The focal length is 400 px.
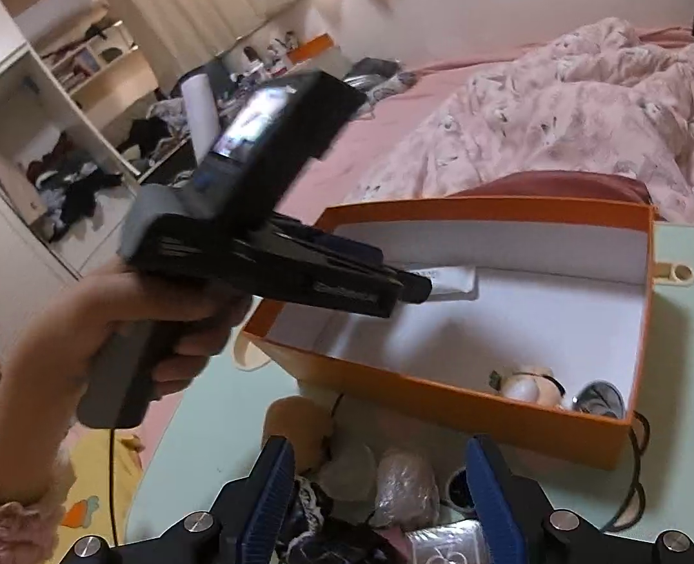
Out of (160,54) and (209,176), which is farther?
(160,54)

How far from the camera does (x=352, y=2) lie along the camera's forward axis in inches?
52.66

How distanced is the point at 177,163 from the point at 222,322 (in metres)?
2.066

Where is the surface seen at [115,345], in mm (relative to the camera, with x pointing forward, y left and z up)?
(178, 120, -28)

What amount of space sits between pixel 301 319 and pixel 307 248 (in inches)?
4.71

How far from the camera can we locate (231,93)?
73.83 inches

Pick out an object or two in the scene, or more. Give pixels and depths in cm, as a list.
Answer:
- crumpled plastic wrap [407,484]: 19.1 cm

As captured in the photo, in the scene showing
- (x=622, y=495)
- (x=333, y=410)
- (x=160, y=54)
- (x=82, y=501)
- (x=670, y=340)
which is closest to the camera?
(x=622, y=495)

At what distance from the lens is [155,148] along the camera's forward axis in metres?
1.962

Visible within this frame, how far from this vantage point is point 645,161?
1.248ft

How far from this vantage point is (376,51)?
1.490 m

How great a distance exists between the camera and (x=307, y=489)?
0.191 m

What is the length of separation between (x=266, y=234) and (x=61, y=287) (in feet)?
6.613

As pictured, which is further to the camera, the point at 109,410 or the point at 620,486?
the point at 109,410

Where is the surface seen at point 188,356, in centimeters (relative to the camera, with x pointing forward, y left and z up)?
(19.9, 8.6, -3.8)

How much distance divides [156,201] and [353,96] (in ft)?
0.325

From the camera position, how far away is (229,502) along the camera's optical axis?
81mm

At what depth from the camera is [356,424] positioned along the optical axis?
0.254 m
